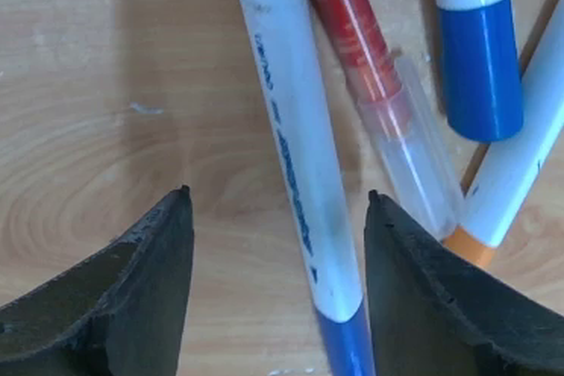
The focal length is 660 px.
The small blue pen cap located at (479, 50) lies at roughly thirteen centimetres from the camera.
